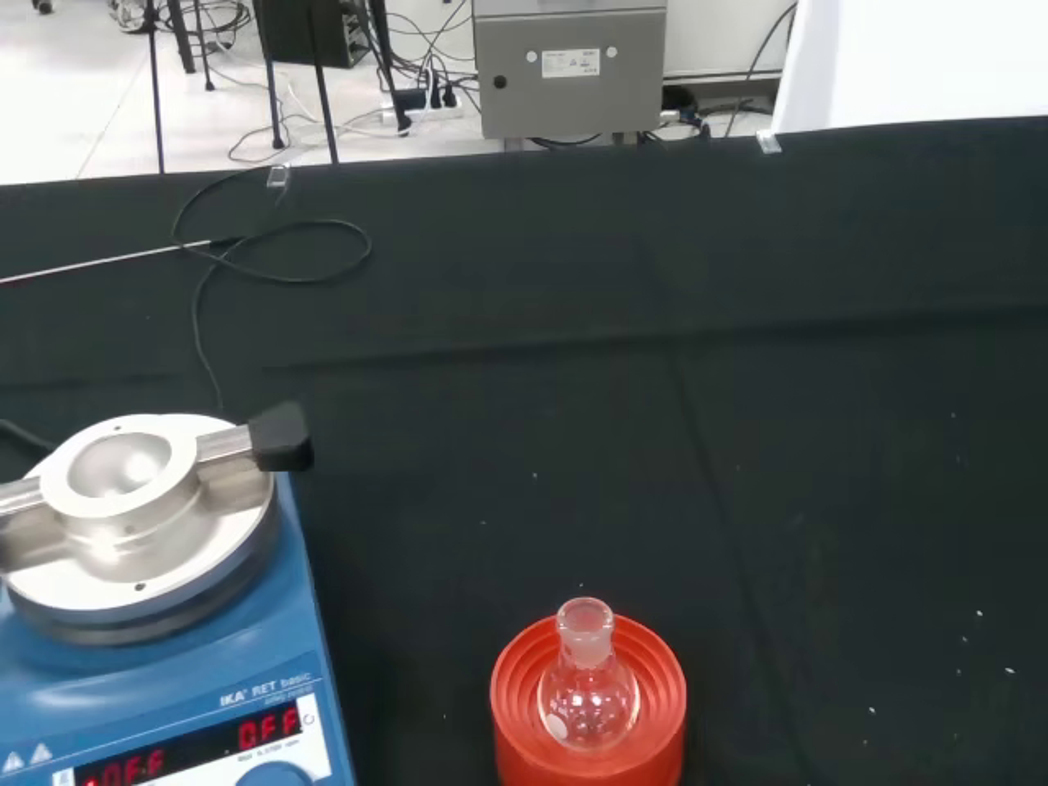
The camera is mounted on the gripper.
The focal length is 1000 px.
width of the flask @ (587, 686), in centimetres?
4.3 cm
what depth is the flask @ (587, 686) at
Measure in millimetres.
468 mm
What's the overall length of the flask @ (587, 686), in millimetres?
70 mm
